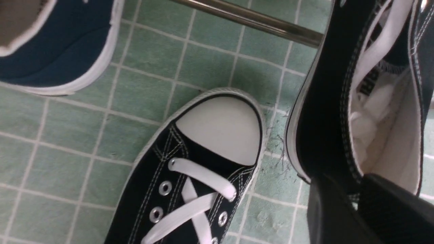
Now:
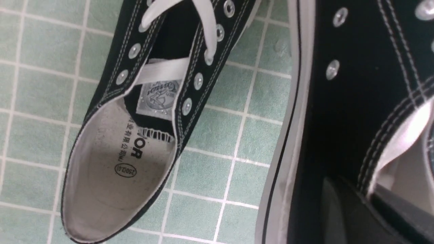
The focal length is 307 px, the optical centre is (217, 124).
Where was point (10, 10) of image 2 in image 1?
[12, 184]
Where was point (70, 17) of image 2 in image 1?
[74, 193]
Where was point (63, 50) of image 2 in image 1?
[64, 224]
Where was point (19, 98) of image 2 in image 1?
out of view
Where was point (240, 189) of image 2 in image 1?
out of view
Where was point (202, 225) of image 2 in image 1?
out of view
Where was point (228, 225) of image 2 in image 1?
out of view
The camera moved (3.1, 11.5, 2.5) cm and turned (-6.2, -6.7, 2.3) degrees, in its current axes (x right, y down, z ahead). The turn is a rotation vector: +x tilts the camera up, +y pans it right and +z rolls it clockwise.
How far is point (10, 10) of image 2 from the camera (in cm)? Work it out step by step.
In image 1: (12, 184)
Lens distortion: small
Corrected for the turn = (12, 184) rotated by (6.2, 6.7, -2.3) degrees = (65, 154)
Disparity in y = 154 - 10 = 144 px
Pixels from centre = 154 - 124 = 30 px
Depth = (focal length * move down - pixels from centre * move ahead) / disparity = (307 * 11.5 - 30 * 2.5) / 144 = (3530.5 - 75) / 144 = 3455.5 / 144 = 24.0 cm
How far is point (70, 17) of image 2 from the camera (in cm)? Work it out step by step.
In image 1: (74, 193)
Lens distortion: small
Corrected for the turn = (74, 193) rotated by (6.2, 6.7, -2.3) degrees = (120, 161)
Disparity in y = 161 - 17 = 144 px
Pixels from centre = 161 - 124 = 37 px
Depth = (focal length * move down - pixels from centre * move ahead) / disparity = (307 * 11.5 - 37 * 2.5) / 144 = (3530.5 - 92.5) / 144 = 3438 / 144 = 23.9 cm
